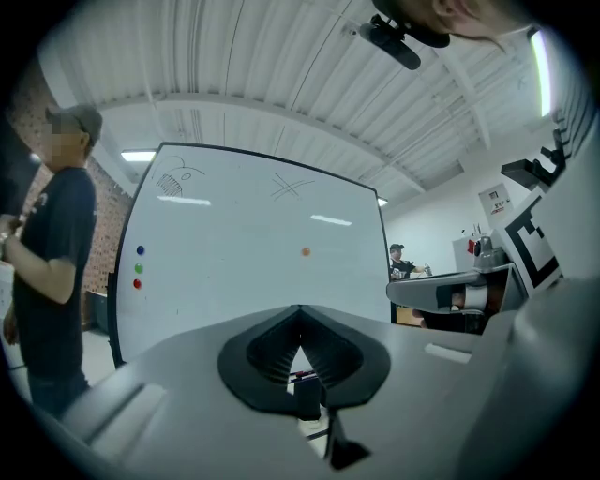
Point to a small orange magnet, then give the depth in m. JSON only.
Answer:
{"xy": [307, 250], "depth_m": 0.548}

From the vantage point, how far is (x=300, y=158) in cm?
227.8

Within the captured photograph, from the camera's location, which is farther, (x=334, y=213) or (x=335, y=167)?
(x=335, y=167)

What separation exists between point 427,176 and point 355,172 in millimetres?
1728

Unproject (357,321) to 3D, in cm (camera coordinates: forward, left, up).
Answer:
(7.9, -3.6, -5.2)

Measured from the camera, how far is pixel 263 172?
569mm

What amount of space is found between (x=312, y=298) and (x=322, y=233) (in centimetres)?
26.5

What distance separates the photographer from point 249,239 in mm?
476

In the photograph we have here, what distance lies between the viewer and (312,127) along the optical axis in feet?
4.761

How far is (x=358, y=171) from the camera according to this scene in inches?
100.06

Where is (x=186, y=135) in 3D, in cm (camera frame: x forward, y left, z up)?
(144.2, 165.8, 151.0)

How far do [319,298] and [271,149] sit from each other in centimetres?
229.2

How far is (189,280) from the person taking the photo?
1.205 ft

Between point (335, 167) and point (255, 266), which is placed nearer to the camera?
point (255, 266)

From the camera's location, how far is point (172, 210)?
1.281ft

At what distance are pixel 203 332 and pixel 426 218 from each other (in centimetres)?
408.0

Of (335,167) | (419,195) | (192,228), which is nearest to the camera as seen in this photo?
(192,228)

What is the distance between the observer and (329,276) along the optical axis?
0.556 meters
